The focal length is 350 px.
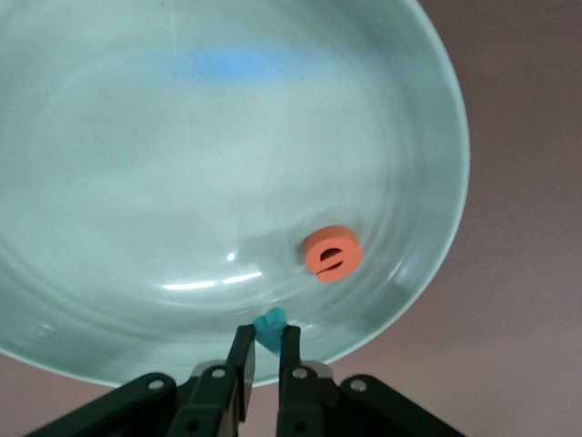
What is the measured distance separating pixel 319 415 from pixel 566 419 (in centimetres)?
34.7

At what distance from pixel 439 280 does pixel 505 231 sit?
4.0 cm

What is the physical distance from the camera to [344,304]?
165mm

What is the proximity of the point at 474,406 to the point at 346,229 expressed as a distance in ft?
0.76

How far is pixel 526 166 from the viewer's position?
14.4 centimetres

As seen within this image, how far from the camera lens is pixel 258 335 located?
151mm

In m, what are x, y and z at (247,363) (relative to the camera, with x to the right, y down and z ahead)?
(-0.018, 0.056, 0.137)

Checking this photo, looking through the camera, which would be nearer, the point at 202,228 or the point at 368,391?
the point at 368,391

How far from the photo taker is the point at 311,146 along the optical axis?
0.13 metres

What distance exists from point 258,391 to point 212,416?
0.16 m

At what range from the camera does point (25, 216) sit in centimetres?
13.3

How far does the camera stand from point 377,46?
102 mm

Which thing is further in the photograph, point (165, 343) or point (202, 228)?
point (165, 343)

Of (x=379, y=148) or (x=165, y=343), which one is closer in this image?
(x=379, y=148)

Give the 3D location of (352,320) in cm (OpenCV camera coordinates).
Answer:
(2.8, 4.7, 16.5)

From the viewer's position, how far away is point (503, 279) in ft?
0.61

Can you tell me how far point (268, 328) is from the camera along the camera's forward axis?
0.15 meters

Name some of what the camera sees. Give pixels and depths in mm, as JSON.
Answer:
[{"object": "green plate", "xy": [182, 137], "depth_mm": 122}]
